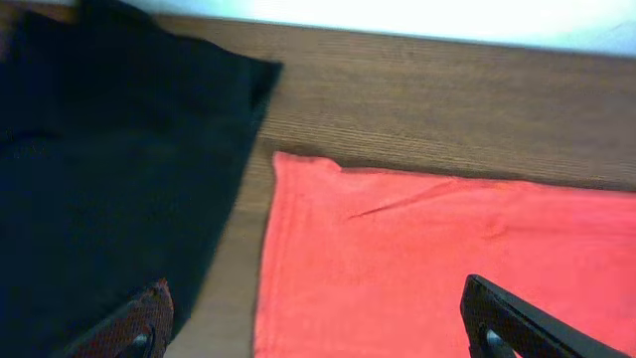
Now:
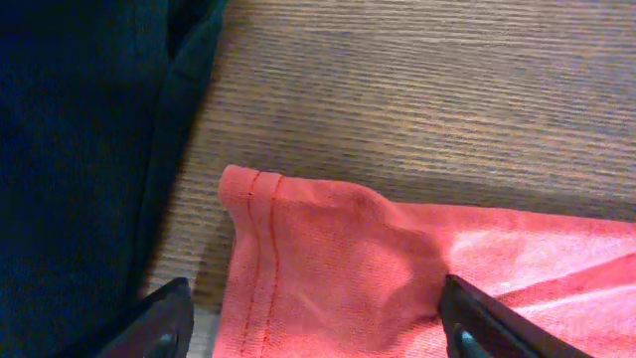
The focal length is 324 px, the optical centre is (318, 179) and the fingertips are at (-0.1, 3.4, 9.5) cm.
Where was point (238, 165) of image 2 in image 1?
[279, 151]
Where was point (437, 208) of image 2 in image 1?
[357, 168]
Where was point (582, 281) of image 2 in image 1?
[416, 197]
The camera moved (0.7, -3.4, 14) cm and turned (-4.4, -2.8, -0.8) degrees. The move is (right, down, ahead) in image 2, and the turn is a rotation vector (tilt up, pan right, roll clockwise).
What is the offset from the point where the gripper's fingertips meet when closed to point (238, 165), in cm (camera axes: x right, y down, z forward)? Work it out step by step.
Match in image 1: (279, 151)
Lens distortion: small
With the camera's turn undone = (279, 151) rotated by (4.4, 2.8, 0.8) degrees = (295, 125)
Parallax in x = 295 - 238 = 57 px
Pixels from centre = 295 - 318 = -23 px
Depth = (focal length * move right - pixels from centre * move ahead) / parallax = (324 * 0.7 - (-23) * 14) / 57 = (226.8 - (-322)) / 57 = 548.8 / 57 = 9.6 cm
Right of the camera = (x - centre x) * depth / focal length = (238 - 318) * 9.6 / 324 = -2.4 cm
Down from the camera = (y - centre y) * depth / focal length = (165 - 179) * 9.6 / 324 = -0.4 cm
From the fingertips = (right, down, depth) - fingertips = (-2.4, -0.4, 9.6) - (-0.1, 3.4, 9.5) = (-2.3, -3.8, 0.1) cm
Between the fingers? no
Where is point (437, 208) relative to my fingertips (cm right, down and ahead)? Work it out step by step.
Match in image 1: (357, 168)
Lens distortion: small
With the camera's turn undone = (357, 168) rotated by (4.4, 2.8, 0.8) degrees = (374, 143)
Parallax in y = 143 - 208 = -65 px
Pixels from centre = 143 - 179 = -36 px
Depth = (focal length * move down - pixels from centre * move ahead) / parallax = (324 * (-3.4) - (-36) * 14) / (-65) = (-1101.6 - (-504)) / (-65) = -597.6 / (-65) = 9.2 cm
Right of the camera = (x - centre x) * depth / focal length = (437 - 318) * 9.2 / 324 = 3.4 cm
Down from the camera = (y - centre y) * depth / focal length = (208 - 179) * 9.2 / 324 = 0.8 cm
From the fingertips = (right, down, depth) - fingertips = (3.4, 0.8, 9.2) - (-0.1, 3.4, 9.5) = (3.5, -2.6, -0.3) cm
Between the fingers? no
